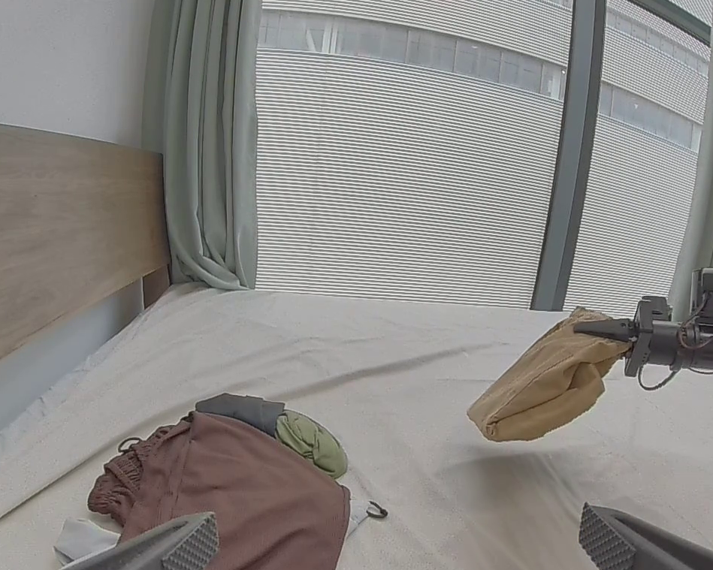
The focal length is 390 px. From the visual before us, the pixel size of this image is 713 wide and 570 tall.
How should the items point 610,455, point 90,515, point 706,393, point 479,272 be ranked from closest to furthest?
point 90,515 < point 610,455 < point 706,393 < point 479,272

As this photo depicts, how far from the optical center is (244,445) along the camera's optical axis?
1.651 feet

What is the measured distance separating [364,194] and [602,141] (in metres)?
1.117

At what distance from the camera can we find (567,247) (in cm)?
160.0

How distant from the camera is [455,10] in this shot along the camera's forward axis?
1.419 meters

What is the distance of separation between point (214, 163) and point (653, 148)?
77.23 inches

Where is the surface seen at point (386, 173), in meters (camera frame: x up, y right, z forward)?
(0.446, 0.115, 1.538)

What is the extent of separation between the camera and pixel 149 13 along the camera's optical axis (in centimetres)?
111.4

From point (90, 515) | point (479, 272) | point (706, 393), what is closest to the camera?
point (90, 515)

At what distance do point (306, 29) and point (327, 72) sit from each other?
0.191 metres

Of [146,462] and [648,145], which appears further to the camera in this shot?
[648,145]

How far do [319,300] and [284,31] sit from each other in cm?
103.7

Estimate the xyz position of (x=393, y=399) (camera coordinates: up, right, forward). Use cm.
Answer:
(-22.6, 7.1, 74.5)

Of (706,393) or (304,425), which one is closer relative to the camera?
(304,425)

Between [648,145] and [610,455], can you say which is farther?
[648,145]

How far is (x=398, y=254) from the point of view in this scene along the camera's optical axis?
161.9cm

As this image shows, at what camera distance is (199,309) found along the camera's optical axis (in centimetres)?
116.6

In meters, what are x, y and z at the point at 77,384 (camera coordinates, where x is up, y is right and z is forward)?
(-0.186, -0.568, 0.681)

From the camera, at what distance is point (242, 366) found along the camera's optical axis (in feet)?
2.692

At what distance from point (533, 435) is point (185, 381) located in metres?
0.632

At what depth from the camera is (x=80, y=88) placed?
79.7 centimetres

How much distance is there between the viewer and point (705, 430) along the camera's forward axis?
0.641 metres

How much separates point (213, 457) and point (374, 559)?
23.6cm
